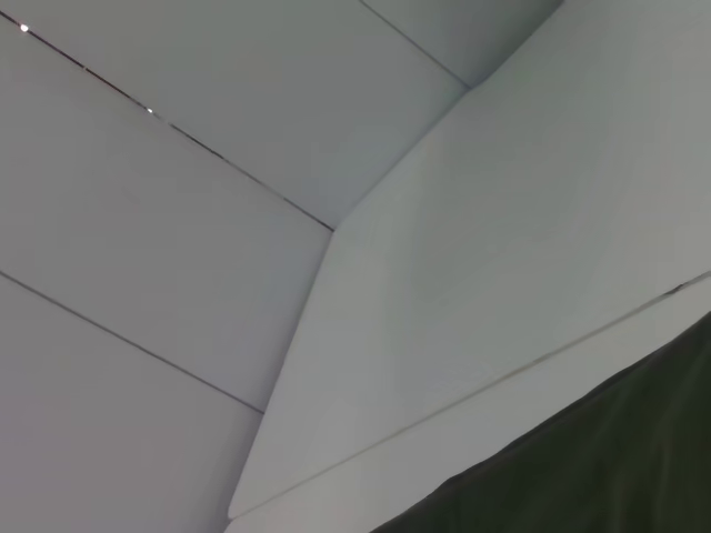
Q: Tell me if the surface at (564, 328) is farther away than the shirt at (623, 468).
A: Yes
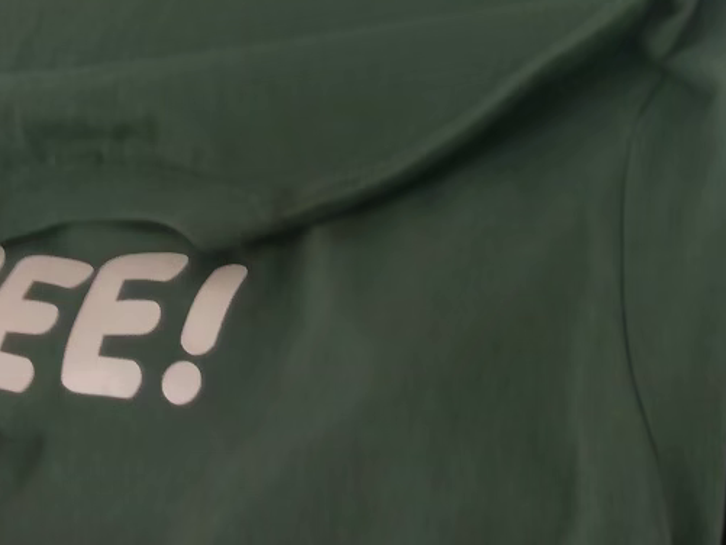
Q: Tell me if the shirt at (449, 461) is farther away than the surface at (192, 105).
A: No
